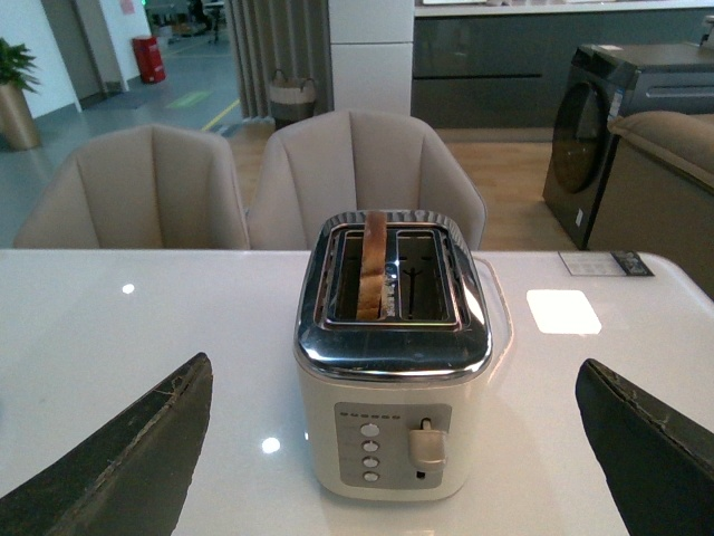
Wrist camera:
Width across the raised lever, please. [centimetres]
Close to 2.5 cm.
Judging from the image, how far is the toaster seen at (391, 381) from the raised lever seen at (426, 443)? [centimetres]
Just about 6.4 cm.
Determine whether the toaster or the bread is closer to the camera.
The toaster is the nearer one.
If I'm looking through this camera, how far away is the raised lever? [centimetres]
I'd estimate 32.8 cm.
